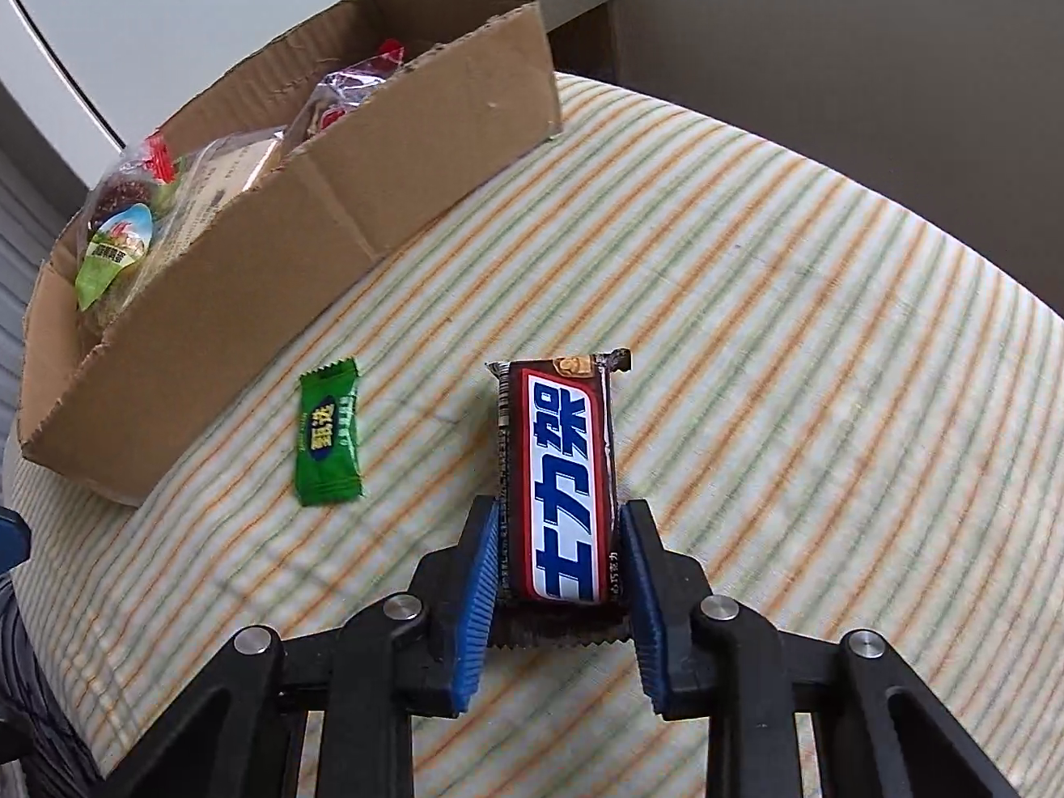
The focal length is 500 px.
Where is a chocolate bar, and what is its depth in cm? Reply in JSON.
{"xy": [559, 592], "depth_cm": 10.0}
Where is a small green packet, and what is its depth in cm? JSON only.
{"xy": [330, 443], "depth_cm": 14.6}
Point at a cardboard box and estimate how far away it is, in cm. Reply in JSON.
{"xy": [482, 52], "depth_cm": 14.1}
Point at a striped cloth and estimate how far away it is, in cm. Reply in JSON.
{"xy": [874, 435], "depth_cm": 12.1}
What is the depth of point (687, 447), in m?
0.13
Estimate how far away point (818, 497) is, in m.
0.12
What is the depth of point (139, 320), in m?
0.11
